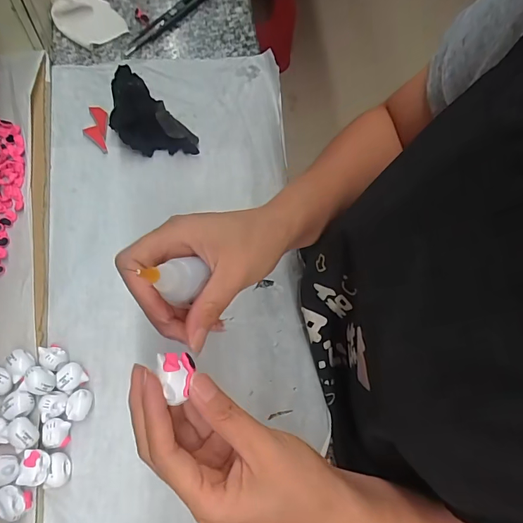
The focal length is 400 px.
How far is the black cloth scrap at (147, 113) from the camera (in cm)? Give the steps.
Endpoints: (116, 68), (198, 153)
True size ≈ 11.7 cm
Apparent size = √((198 − 116)² + (153 − 68)²) = 118 px
Depth = focal length × true size ÷ apparent size = 400 × 11.7 ÷ 118 = 39.7 cm
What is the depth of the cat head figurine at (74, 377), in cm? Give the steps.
Endpoints: (56, 388), (84, 369)
True size ≈ 2.8 cm
Apparent size = √((84 − 56)² + (388 − 369)²) = 34 px
Depth = focal length × true size ÷ apparent size = 400 × 2.8 ÷ 34 = 32.9 cm
